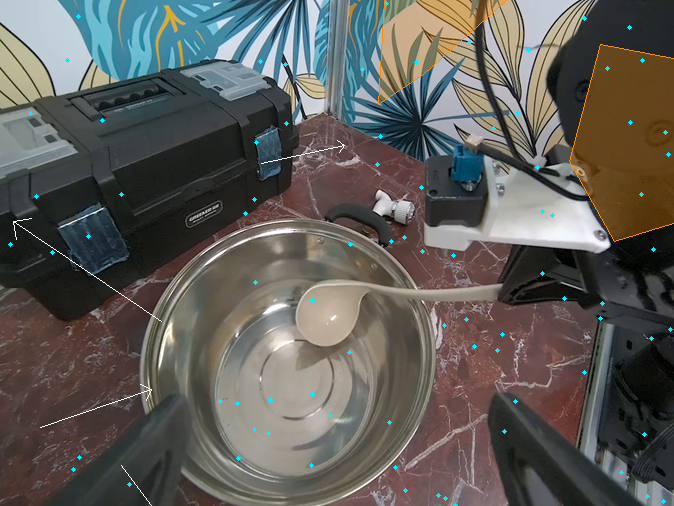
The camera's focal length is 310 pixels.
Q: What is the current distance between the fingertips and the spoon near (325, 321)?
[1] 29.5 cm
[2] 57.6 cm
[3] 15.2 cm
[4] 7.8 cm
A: 1
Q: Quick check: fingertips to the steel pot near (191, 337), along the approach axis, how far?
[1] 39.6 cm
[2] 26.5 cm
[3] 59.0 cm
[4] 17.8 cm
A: 4
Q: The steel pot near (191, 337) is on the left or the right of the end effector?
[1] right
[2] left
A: 2
